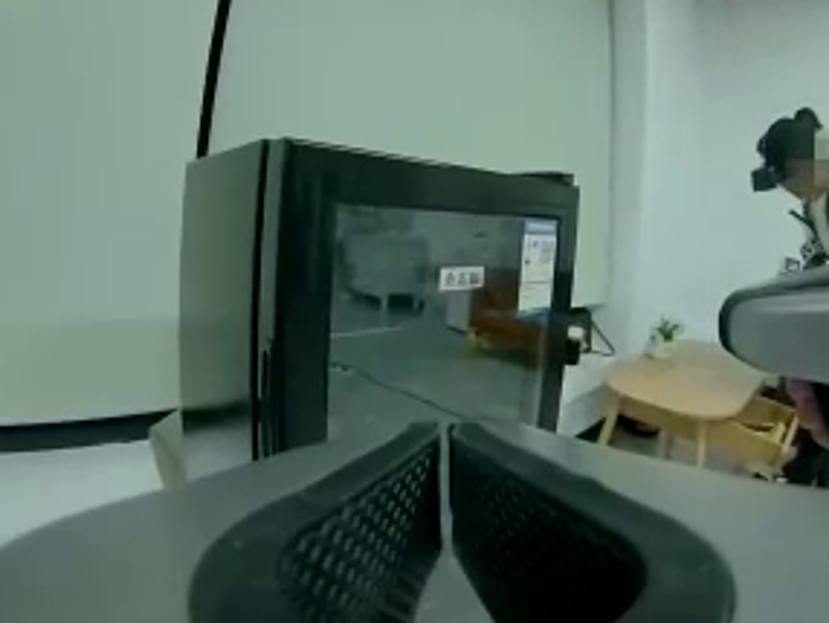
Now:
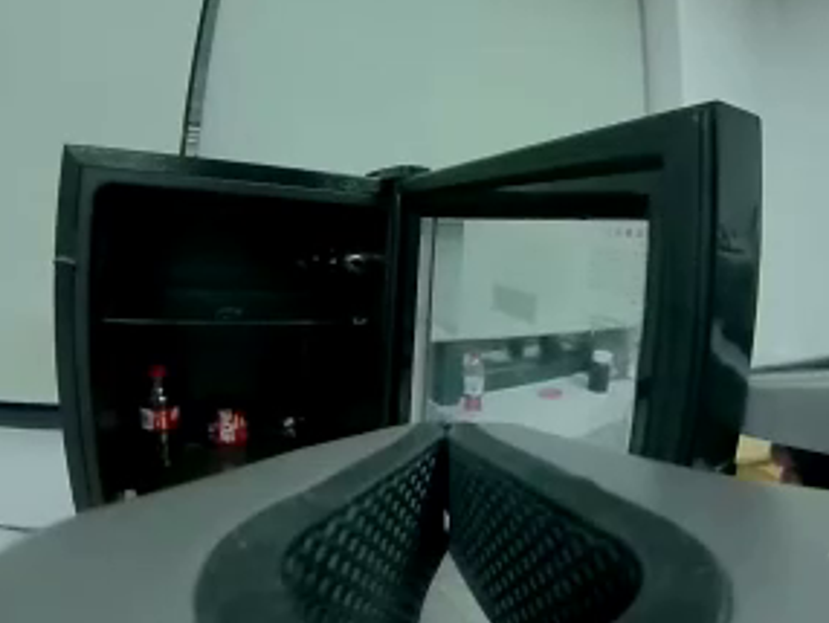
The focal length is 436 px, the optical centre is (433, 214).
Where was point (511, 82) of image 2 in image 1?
[507, 79]
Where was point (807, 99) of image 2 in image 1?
[746, 109]
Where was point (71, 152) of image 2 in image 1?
[273, 156]
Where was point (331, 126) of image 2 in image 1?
[350, 116]
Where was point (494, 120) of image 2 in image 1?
[492, 115]
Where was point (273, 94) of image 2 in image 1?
[295, 80]
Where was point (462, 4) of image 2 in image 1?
[467, 0]
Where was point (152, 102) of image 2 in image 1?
[169, 84]
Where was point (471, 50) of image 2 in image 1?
[474, 46]
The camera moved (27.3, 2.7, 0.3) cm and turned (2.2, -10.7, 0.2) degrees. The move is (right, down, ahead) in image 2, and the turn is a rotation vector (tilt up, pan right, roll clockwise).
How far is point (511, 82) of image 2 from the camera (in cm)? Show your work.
Same point in image 1: (507, 79)
Lens distortion: small
Without the rotation = (507, 79) rotated by (-2.2, 10.7, -0.2) degrees = (593, 90)
Shift in x = 593 - 511 = 82 px
Pixels from centre = 593 - 433 = 160 px
Depth = (focal length × move right - pixels from centre × move ahead) / shift = (436 × 27.3 - 160 × 0.3) / 82 = (11902.8 - 48) / 82 = 11854.8 / 82 = 144.6 cm
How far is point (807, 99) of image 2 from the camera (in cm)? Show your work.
Same point in image 1: (746, 109)
Lens distortion: too large to triangulate
Estimated depth ≈ 204.8 cm
